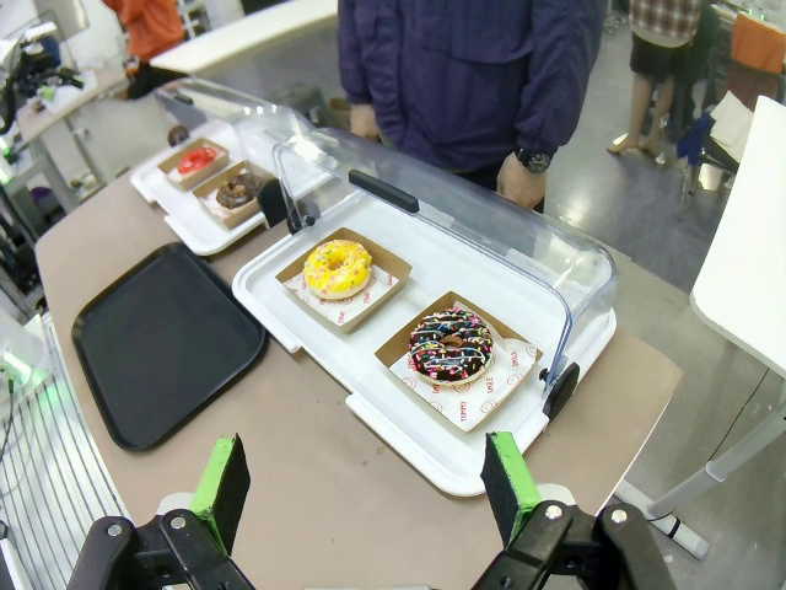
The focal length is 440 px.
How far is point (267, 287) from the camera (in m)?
0.611
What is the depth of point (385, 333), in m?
0.544
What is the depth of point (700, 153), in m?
1.723
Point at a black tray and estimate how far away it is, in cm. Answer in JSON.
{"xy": [165, 338], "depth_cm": 59.2}
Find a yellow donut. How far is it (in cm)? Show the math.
Location: (337, 271)
Edges: (303, 269), (371, 269)
Apparent span = 371 - 303 = 68 px
Physical span ≈ 9.4 cm
Distance from the camera = focal length × physical span / apparent span = 440 × 9.4 / 68 = 60.8 cm
